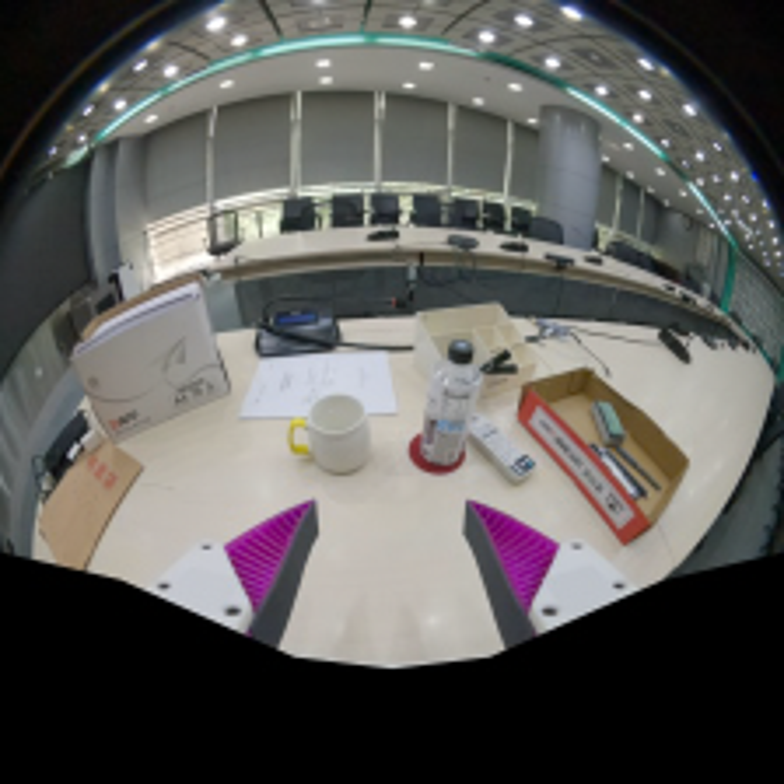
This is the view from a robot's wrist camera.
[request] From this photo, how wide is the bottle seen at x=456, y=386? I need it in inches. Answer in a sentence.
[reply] My estimate is 2.5 in.
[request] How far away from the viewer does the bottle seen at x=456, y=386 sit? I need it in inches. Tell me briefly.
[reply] Around 14.0 in.
